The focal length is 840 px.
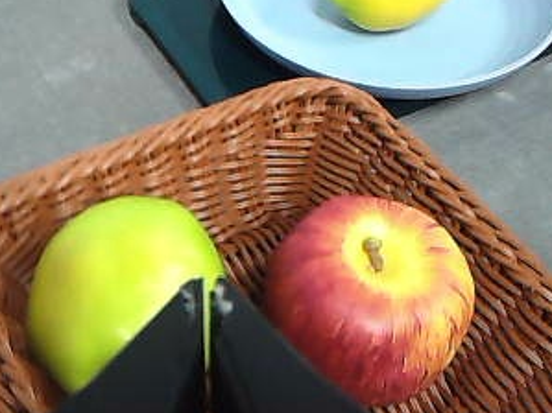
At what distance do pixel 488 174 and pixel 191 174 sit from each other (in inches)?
6.43

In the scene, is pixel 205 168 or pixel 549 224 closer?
pixel 205 168

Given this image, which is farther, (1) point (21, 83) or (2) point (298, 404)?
(1) point (21, 83)

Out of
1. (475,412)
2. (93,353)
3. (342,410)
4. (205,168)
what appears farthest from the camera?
(205,168)

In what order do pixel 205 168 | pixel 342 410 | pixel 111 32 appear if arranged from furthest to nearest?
pixel 111 32, pixel 205 168, pixel 342 410

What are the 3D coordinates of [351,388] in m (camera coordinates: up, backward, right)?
(-0.063, -0.301, 0.026)

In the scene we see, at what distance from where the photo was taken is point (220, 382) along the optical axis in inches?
4.37

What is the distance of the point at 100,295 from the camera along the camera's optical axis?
278 mm

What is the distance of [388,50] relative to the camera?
1.597 ft

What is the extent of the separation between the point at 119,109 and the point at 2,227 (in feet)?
0.46

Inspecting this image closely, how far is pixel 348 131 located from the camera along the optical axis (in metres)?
0.38

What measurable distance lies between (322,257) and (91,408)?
0.687 feet

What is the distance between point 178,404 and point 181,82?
1.249 ft

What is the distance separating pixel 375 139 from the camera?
0.37m

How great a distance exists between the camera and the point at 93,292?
279 mm

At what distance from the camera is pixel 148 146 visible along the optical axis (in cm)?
34.5

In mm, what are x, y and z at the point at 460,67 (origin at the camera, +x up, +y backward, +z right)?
(80, -482, 105)

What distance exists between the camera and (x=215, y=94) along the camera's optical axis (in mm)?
452

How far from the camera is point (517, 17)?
514 mm

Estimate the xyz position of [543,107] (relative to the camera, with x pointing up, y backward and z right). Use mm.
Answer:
(55, -475, 147)

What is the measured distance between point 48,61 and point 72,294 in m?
0.22

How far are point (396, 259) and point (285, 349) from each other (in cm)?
20.0

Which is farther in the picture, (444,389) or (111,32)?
(111,32)
